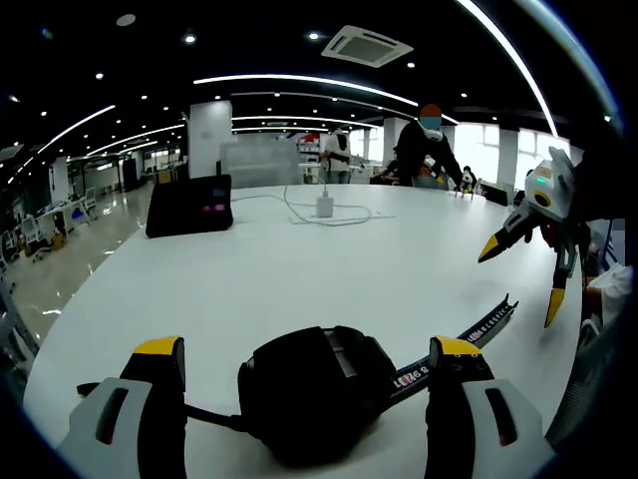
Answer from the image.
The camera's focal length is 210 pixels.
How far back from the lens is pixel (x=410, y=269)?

31.1 cm

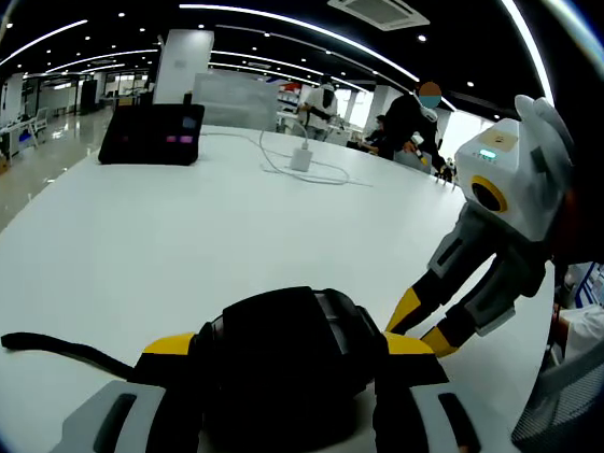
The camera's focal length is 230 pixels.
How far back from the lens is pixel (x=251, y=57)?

471.2 cm

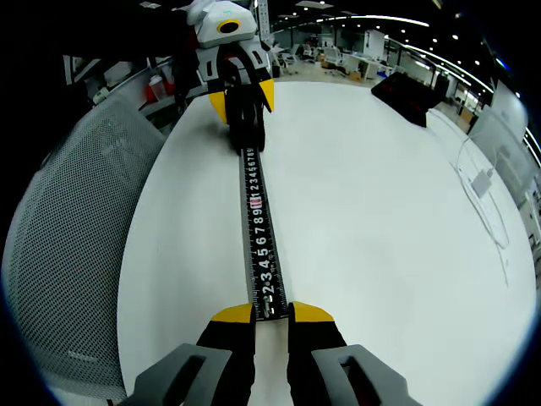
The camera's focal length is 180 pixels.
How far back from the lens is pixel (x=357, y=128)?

25.5 cm

